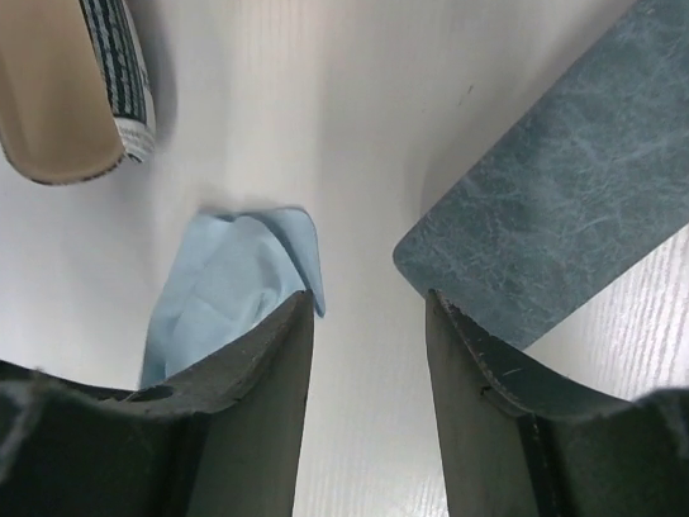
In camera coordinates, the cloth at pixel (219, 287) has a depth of 11.3 inches.
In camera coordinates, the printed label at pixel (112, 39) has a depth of 8.8 inches.
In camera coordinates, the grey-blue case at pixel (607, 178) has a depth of 6.5 inches.
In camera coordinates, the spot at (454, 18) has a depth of 8.1 inches.
